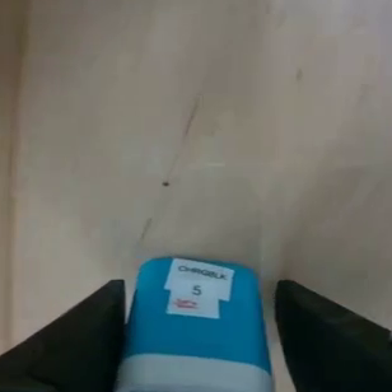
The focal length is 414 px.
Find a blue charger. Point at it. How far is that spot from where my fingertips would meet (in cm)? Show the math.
Where the fingertips would meet: at (203, 298), depth ≈ 11.0 cm
Blue charger: at (196, 353), depth ≈ 7.9 cm
Ahead = object depth - fingertip depth = 7.9 - 11.0 = -3.1 cm
Right of the fingertips ≈ -0.4 cm
Down from the fingertips ≈ 0.5 cm
Straight-line distance = sqrt(ahead^2 + right^2 + down^2) = sqrt((-3.1)^2 + (-0.4)^2 + 0.5^2) = 3.2 cm
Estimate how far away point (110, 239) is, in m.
0.102
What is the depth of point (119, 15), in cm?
7.4
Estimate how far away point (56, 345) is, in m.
0.069
